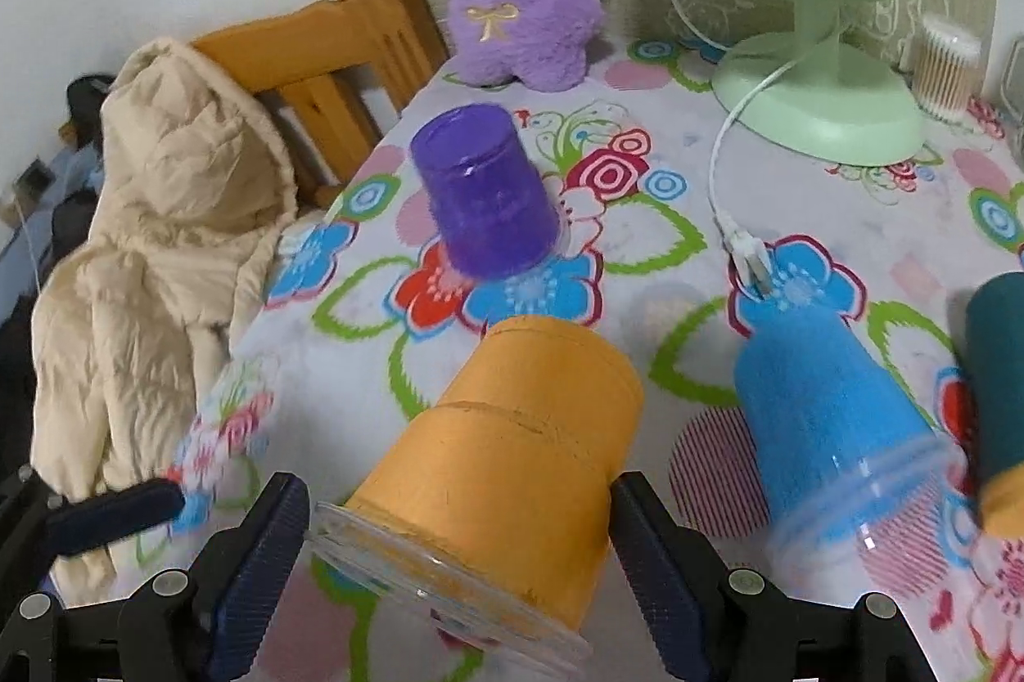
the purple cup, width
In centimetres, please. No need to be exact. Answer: Roughly 6 cm
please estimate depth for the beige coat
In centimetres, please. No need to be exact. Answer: Roughly 43 cm
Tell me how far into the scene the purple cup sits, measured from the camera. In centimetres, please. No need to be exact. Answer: Roughly 23 cm
